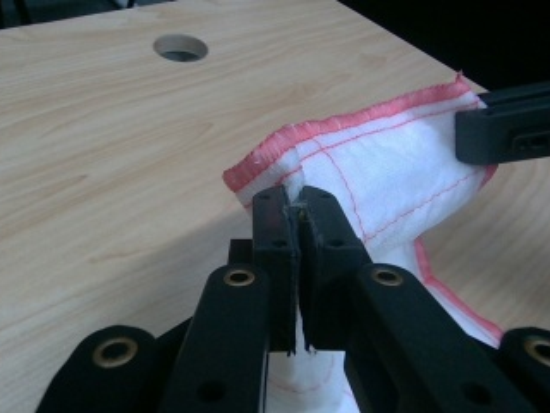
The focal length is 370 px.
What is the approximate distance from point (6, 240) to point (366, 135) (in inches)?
7.39

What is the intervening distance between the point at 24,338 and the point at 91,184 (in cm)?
9.5

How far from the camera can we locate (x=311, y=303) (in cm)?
8.0

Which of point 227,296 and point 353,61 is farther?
point 353,61

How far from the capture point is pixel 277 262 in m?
0.080

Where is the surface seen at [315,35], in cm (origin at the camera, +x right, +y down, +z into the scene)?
(4.3, -18.6, 40.8)

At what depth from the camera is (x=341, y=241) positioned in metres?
0.080

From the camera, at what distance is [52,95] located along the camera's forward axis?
26.6 cm

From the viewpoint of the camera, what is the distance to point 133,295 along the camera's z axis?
0.606ft

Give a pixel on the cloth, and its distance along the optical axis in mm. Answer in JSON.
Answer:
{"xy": [373, 164], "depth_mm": 129}

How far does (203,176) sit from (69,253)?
0.093m

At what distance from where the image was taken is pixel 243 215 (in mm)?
231

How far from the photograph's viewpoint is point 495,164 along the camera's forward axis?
17.0 centimetres

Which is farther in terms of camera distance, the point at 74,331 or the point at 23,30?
the point at 23,30

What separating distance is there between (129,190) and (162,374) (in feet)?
0.607

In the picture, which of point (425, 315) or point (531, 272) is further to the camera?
point (531, 272)

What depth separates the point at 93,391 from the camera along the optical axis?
0.050 m

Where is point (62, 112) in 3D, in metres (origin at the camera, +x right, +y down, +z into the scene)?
(-0.151, -0.067, 0.257)
